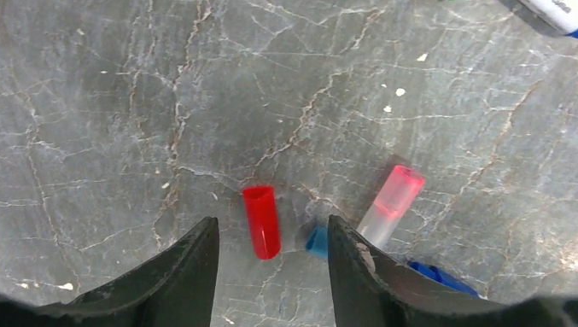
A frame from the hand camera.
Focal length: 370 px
Looking at this photo, what's the depth of the table @ (63, 99)?
Answer:
~5.7 in
What depth would a depth sensor at the camera report for the surface at (368, 226)?
Answer:
~6.0 in
Need depth of the surface at (61, 100) from the camera.
Answer:
~5.7 in
The surface at (551, 185) — depth?
Answer:
~5.8 in
